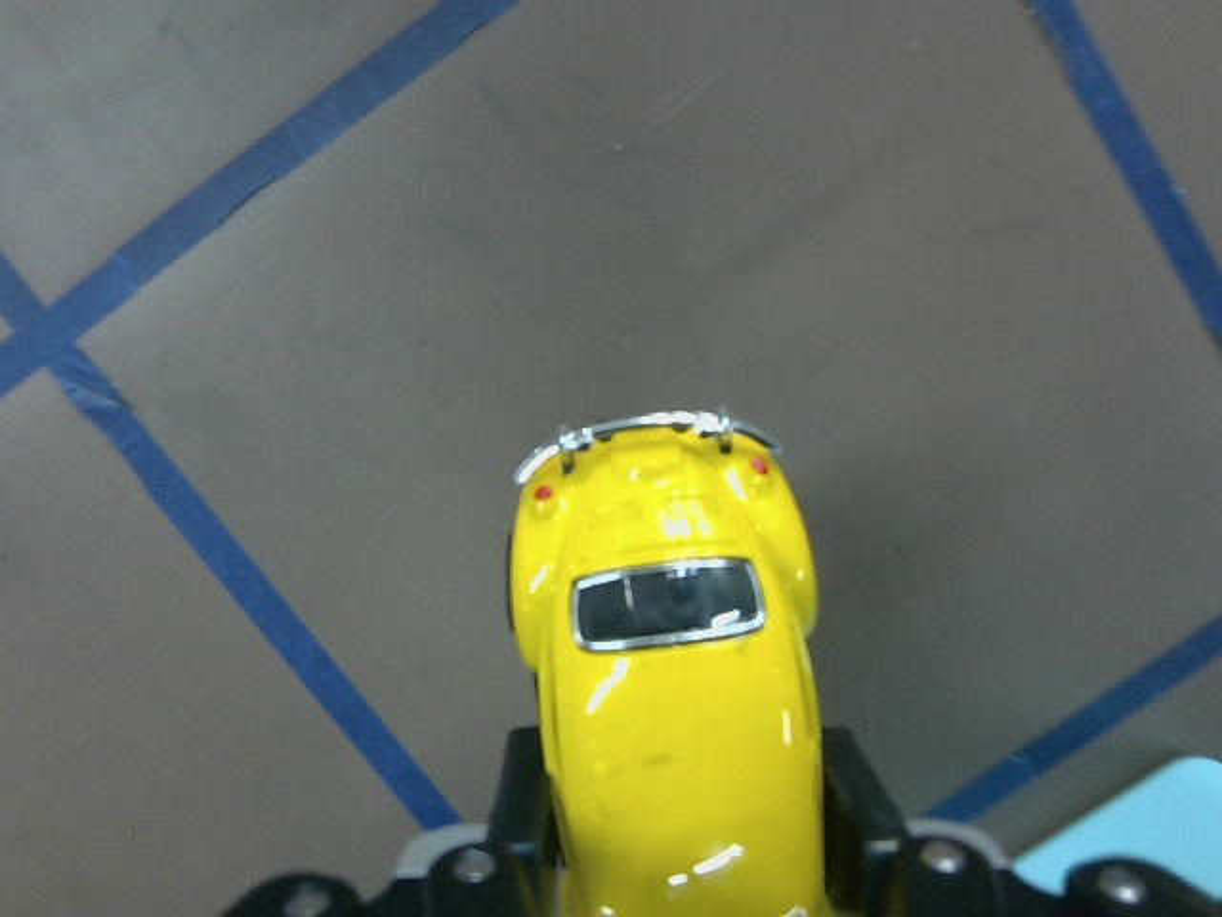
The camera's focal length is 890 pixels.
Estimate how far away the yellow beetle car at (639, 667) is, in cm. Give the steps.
Actual size ≈ 4.0 cm
Edges: (533, 671), (808, 661)
Apparent size = sqrt((808 - 533)^2 + (671 - 661)^2) = 275 px
Distance from the camera = focal length * actual size / apparent size = 890 * 4.0 / 275 = 12.9 cm
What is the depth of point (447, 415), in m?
0.22
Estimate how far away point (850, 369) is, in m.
0.22
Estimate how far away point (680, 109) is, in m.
0.21
